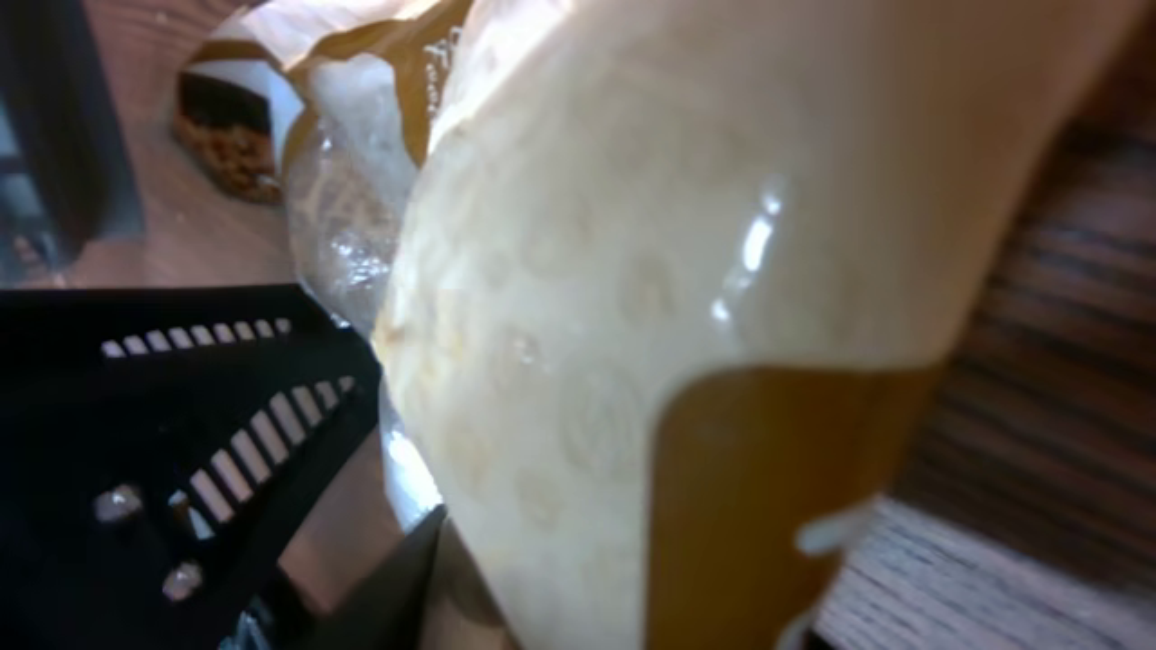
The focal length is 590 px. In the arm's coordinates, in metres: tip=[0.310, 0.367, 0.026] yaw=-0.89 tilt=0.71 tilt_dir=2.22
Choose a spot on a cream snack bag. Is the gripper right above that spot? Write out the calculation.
Cream snack bag: at (719, 186)
Where the gripper would land: (681, 445)
Offset right in the image ≈ 0.019 m
Offset up in the image ≈ 0.059 m
Image right, in the arm's axes = (cos(yaw), sin(yaw)) = (cos(-0.89), sin(-0.89)) = (0.629, -0.777)
Image up, in the arm's axes = (-sin(yaw), cos(yaw)) = (0.777, 0.629)
Move = offset right × image right + offset up × image up = 0.019 × (0.629, -0.777) + 0.059 × (0.777, 0.629) = (0.058, 0.022) m
Target = tip + move = (0.310, 0.367) + (0.058, 0.022) = (0.368, 0.389) m
Distance to move = √(0.058² + 0.022²) = 0.062 m
Lined up (within 0.02 m)? 0.062 ≥ 0.02, so no
